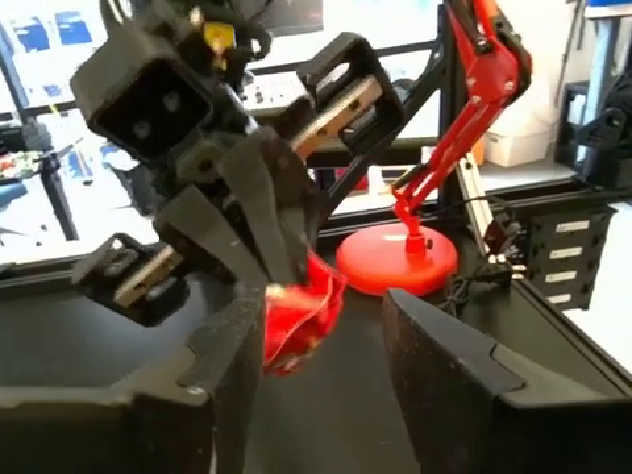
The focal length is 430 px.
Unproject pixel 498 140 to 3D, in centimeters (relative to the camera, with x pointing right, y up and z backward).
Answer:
(129.6, 69.3, -317.8)

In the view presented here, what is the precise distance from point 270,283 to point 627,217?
2.779 metres

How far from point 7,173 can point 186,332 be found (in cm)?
159.8

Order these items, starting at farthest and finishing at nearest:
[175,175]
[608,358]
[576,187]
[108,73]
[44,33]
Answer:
[44,33], [576,187], [608,358], [175,175], [108,73]

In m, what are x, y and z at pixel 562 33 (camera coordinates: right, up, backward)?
(1.647, 1.366, -3.009)

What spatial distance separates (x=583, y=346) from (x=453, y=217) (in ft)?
0.835

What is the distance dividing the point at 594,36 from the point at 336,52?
11.931ft

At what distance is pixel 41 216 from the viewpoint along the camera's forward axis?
289.1 cm

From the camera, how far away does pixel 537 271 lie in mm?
673

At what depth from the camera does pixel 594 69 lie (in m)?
2.369

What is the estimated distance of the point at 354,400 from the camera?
0.366m

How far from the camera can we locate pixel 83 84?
16.9 cm

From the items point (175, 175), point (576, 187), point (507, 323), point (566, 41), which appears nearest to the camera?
point (175, 175)

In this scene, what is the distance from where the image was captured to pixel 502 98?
321 millimetres

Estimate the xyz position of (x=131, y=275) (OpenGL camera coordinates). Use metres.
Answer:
(-0.096, -0.020, -0.212)

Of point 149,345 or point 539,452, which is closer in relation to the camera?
point 539,452

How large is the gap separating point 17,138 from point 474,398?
2251 mm

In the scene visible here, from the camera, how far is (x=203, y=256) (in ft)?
0.684

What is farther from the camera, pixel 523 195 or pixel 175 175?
pixel 523 195

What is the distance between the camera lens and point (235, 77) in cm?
21.2

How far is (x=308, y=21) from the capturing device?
1076 mm

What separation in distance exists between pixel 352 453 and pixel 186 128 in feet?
0.862

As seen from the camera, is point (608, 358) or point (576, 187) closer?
point (608, 358)
